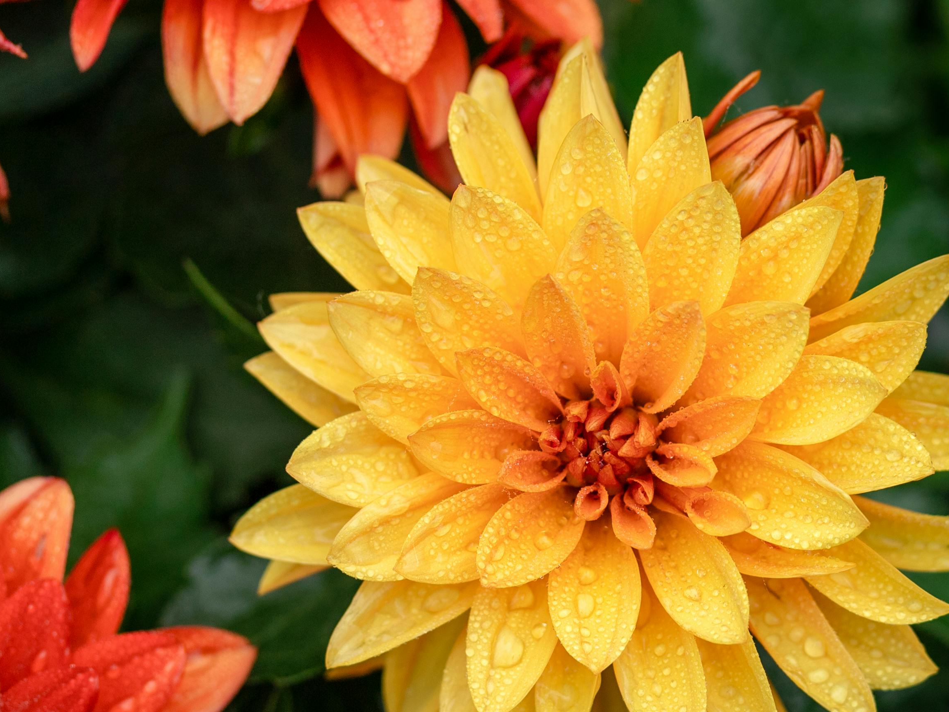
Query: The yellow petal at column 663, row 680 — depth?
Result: about 18.4 cm
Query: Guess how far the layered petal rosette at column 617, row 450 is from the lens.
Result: about 19.4 cm
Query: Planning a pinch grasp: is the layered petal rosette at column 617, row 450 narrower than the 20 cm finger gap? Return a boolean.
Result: true
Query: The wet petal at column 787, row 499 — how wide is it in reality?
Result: about 1.1 cm
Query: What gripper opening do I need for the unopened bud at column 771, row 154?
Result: about 1.7 cm
